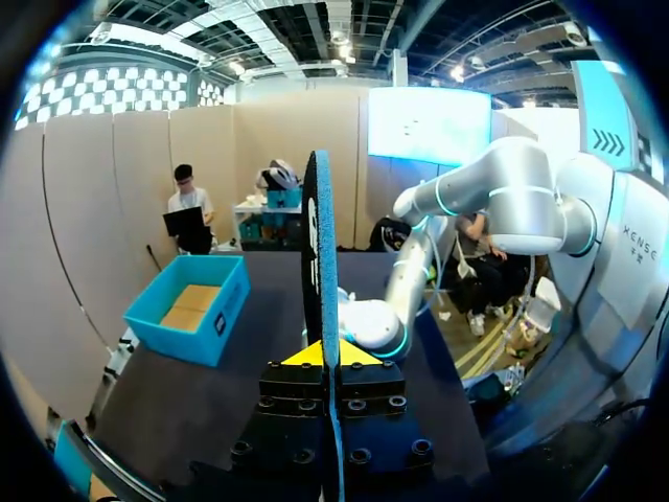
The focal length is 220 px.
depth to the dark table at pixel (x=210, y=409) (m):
0.37
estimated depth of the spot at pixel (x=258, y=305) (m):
0.72
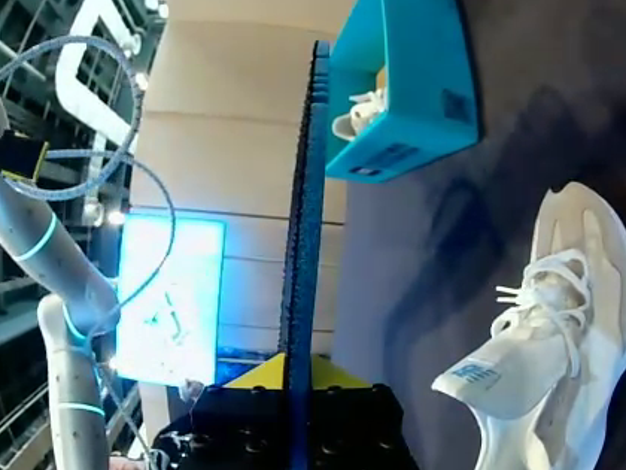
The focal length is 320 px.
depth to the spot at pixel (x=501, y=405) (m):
0.12
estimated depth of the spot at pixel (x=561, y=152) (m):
0.23
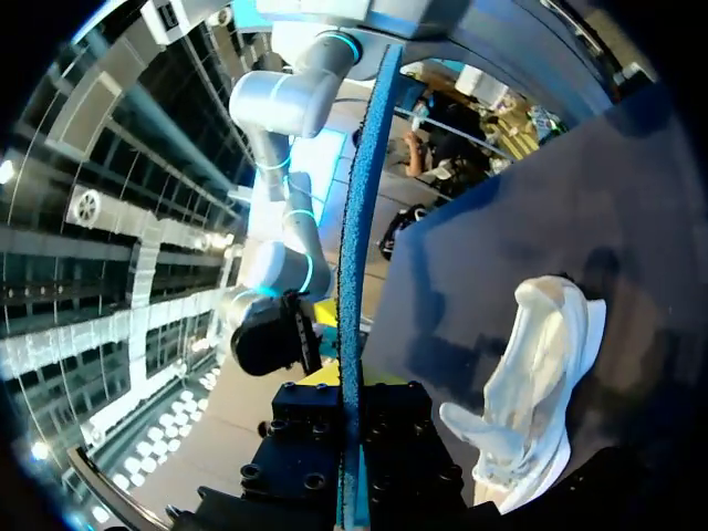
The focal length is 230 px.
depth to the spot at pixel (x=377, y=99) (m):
0.06
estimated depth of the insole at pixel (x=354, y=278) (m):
0.07
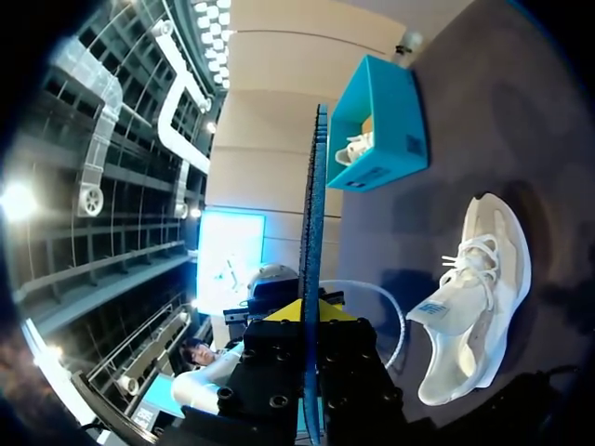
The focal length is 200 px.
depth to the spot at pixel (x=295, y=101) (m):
1.94
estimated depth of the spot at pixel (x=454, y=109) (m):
0.25
